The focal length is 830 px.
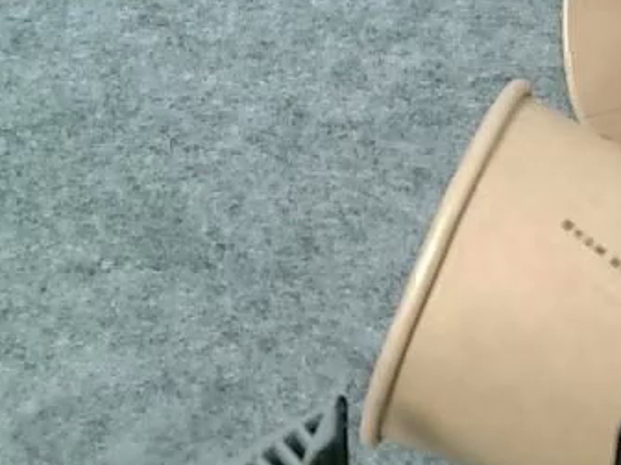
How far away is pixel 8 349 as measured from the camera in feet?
0.65

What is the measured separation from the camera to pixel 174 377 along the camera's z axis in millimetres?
189

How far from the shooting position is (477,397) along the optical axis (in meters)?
0.12

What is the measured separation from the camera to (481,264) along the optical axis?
0.401 ft

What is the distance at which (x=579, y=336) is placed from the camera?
0.12 metres

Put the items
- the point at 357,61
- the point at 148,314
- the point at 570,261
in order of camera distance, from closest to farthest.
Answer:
the point at 570,261, the point at 148,314, the point at 357,61

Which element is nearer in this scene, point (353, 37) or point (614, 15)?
point (614, 15)

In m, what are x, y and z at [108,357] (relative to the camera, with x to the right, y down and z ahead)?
(-0.045, 0.028, 0.195)

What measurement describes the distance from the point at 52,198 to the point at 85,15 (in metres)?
0.06

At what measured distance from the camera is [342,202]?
0.21 m

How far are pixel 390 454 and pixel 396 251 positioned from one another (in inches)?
1.95

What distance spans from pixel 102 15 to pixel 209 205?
3.00 inches

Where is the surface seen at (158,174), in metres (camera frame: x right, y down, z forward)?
(-0.038, -0.015, 0.220)

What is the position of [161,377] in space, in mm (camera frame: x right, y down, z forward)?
(-33, 32, 190)

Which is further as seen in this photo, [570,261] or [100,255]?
[100,255]

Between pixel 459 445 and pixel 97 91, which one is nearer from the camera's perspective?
pixel 459 445

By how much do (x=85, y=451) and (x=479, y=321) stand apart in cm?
10.1

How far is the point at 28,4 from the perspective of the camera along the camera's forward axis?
259 millimetres

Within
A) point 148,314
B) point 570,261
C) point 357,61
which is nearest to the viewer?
point 570,261

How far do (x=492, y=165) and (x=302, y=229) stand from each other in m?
0.09

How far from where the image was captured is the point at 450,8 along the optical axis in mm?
237

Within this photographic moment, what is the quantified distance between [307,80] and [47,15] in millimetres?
81

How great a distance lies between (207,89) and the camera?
0.23m
